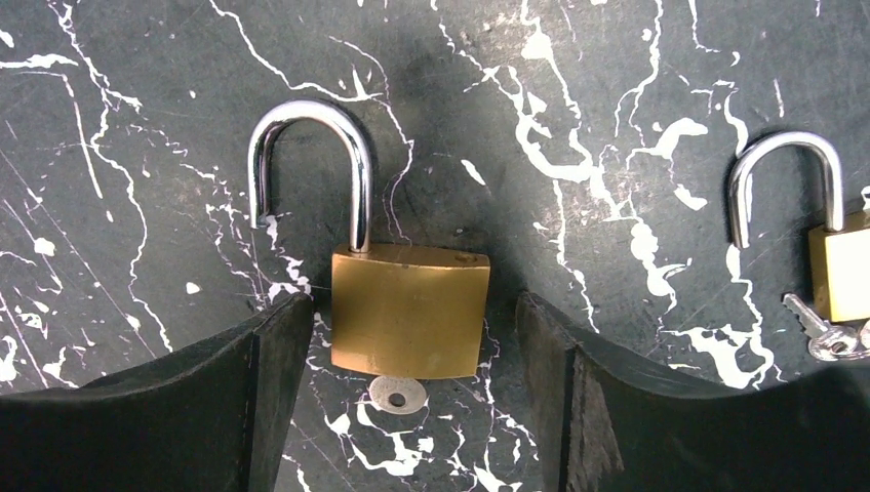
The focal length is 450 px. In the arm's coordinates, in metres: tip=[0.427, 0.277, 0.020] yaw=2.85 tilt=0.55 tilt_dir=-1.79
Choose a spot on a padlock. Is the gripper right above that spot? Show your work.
Padlock: pixel (408, 289)
Spot straight below the gripper: (412, 303)
Gap right in the picture: about 0.001 m
Gap up in the picture: about 0.011 m
Picture right, in the arm's axes = (cos(yaw), sin(yaw)) = (cos(2.85), sin(2.85)) = (-0.958, 0.287)
Picture up, in the arm's axes = (-sin(yaw), cos(yaw)) = (-0.287, -0.958)
Move = gap right * picture right + gap up * picture up = 0.001 * (-0.958, 0.287) + 0.011 * (-0.287, -0.958) = (-0.004, -0.010) m
New position = tip + move = (0.427, 0.277) + (-0.004, -0.010) = (0.423, 0.267) m
Distance to move = sqrt((-0.004)^2 + (-0.010)^2) = 0.011 m
Lined up (within 0.02 m)? 0.011 < 0.02, so yes
